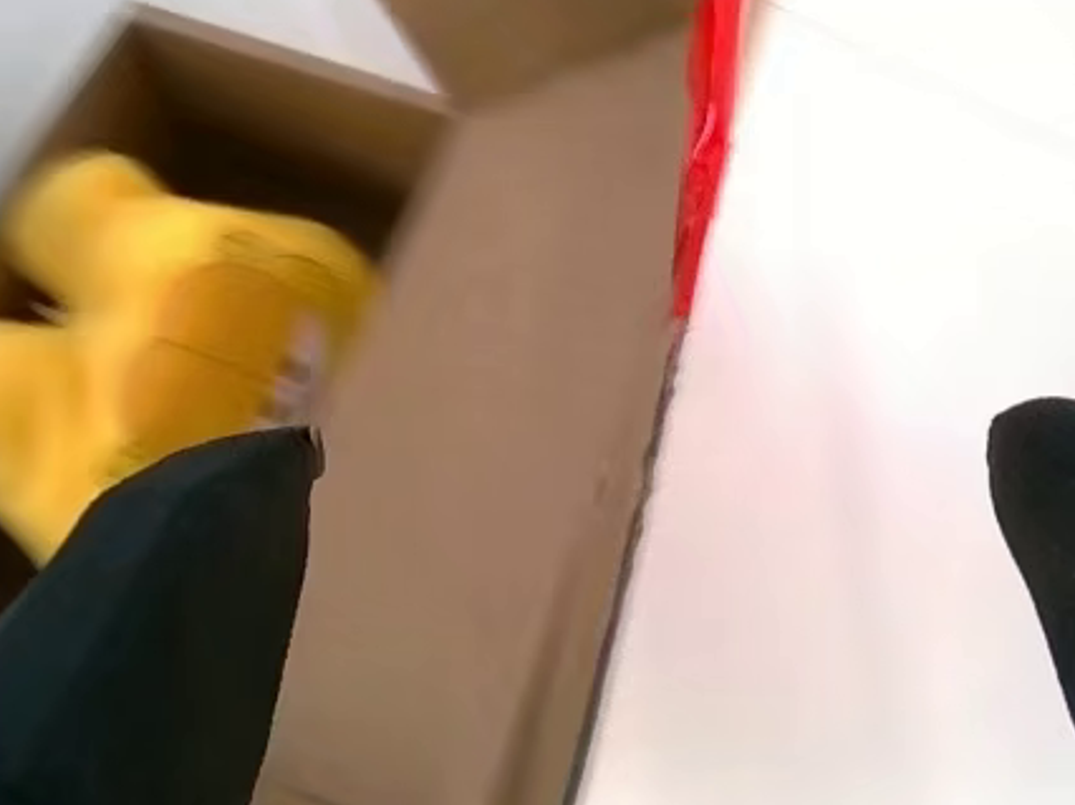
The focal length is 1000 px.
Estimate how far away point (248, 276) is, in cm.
21.8
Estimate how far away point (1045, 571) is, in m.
0.093
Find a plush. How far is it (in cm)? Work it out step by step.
Location: (205, 324)
Edges: (3, 525), (233, 208)
Apparent span = sqrt((233 - 3)^2 + (525 - 208)^2) = 392 px
Physical span: about 8.2 cm
Distance = focal length * physical span / apparent span = 1000 * 8.2 / 392 = 20.9 cm
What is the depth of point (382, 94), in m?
0.248
